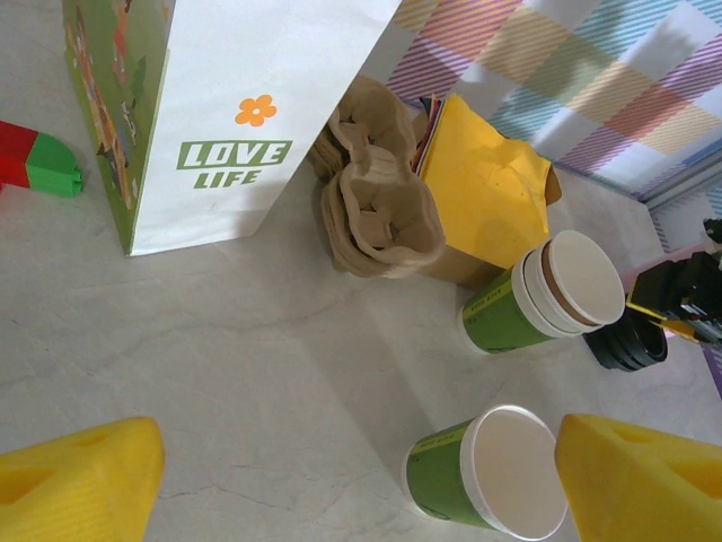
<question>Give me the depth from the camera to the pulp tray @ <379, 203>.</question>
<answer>It's roughly 44.8 centimetres from the lens.</answer>
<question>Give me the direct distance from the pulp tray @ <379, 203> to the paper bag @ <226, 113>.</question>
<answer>I'd say 22.4 centimetres.</answer>
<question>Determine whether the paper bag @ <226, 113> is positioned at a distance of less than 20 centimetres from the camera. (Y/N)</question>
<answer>N</answer>
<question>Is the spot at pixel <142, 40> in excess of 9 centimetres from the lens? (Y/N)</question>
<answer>Y</answer>
